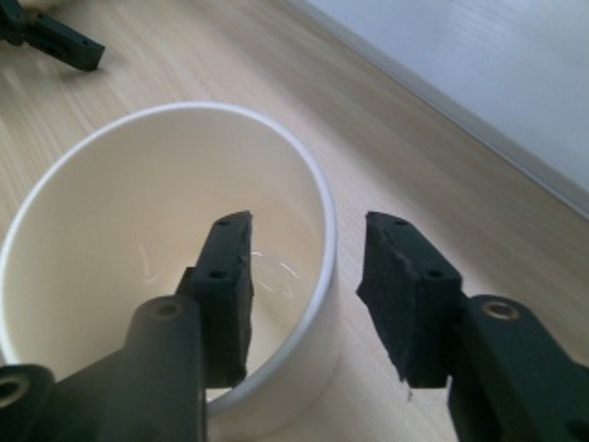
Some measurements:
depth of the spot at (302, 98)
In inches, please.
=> Estimated at 9.0 inches.
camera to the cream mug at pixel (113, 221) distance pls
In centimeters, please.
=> Around 12.4 centimeters.
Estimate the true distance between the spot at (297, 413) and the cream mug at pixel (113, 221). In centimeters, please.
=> roughly 9.7 centimeters
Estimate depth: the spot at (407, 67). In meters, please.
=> The spot at (407, 67) sits about 0.208 meters away.
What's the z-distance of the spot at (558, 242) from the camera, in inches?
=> Roughly 6.9 inches from the viewpoint.
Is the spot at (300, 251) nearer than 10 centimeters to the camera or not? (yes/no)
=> No
